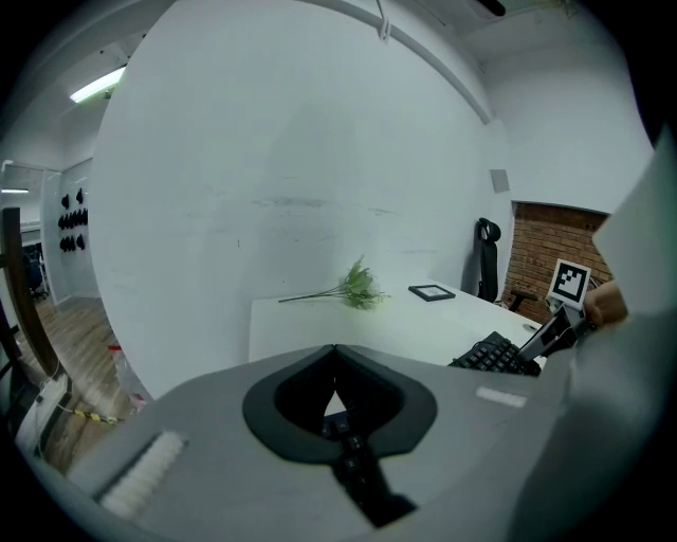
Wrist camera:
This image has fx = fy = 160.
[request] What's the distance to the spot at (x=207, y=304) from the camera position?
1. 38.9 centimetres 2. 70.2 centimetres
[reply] 1.
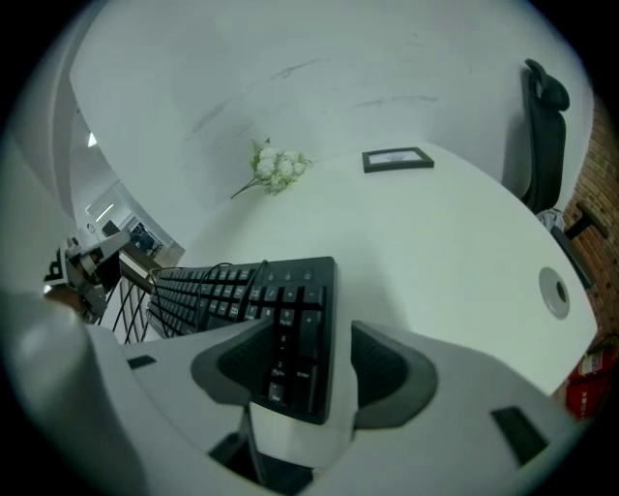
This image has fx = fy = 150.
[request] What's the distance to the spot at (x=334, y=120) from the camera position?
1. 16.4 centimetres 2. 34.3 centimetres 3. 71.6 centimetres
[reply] 2.
